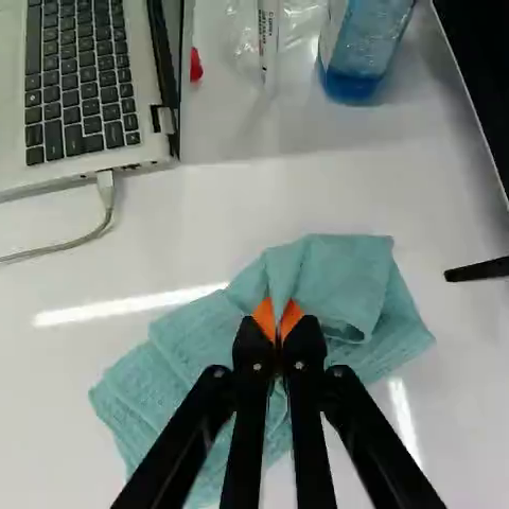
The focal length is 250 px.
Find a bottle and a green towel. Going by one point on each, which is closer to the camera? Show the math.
Bottle: pixel (361, 52), depth ≈ 21.3 cm
Green towel: pixel (175, 346), depth ≈ 18.9 cm
Compare the depths: 18.9 < 21.3
Answer: green towel
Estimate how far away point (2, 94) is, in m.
0.23
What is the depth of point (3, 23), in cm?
24.6
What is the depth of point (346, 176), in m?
0.25
